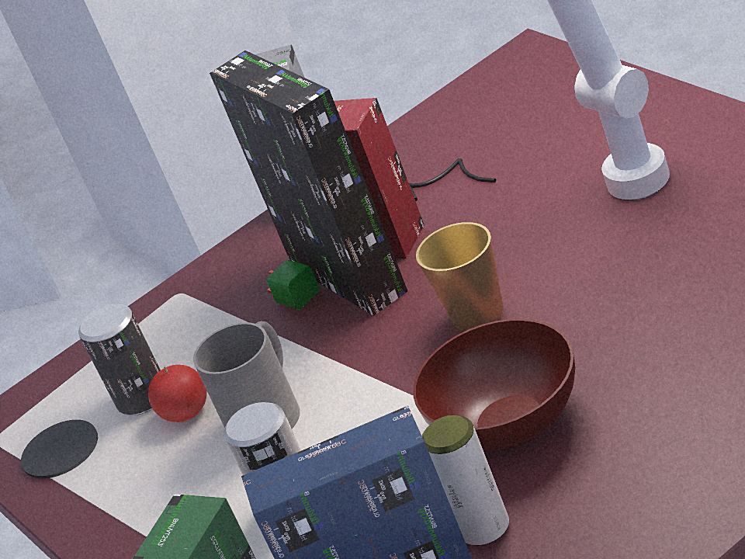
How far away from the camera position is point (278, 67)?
2244mm

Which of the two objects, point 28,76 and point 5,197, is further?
point 28,76

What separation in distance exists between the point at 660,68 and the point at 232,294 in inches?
62.30

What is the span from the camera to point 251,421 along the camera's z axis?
6.614ft

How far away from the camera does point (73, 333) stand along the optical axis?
3.700 metres

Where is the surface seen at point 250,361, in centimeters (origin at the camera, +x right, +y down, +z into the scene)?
(-13.2, 8.8, 212.1)

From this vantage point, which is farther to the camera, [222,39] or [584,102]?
[222,39]

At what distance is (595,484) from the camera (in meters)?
1.963

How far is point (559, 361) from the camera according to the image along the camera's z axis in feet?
6.812

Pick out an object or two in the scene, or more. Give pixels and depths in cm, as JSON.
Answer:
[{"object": "cup", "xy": [463, 273], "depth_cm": 216.6}, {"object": "mug", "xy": [244, 369], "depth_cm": 212.2}]

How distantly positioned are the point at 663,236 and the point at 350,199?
0.362 meters

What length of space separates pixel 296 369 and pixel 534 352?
12.25 inches

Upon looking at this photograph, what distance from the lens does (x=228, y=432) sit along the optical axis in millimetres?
2014

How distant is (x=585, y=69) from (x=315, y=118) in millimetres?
320

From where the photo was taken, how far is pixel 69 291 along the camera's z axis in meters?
3.824

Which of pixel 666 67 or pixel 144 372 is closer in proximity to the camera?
pixel 144 372

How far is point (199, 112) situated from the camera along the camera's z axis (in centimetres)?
342.5

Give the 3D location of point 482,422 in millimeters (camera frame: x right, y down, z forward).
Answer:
(116, 152, 2085)
